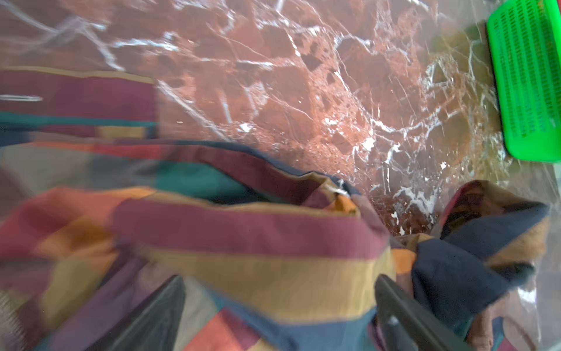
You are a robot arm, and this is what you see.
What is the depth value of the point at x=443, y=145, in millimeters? 334 mm
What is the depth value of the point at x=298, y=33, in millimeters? 259 mm
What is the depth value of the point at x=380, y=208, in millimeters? 269 mm
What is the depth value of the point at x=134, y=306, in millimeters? 123 mm
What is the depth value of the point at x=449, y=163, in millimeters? 333 mm
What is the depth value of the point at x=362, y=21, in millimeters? 304 mm
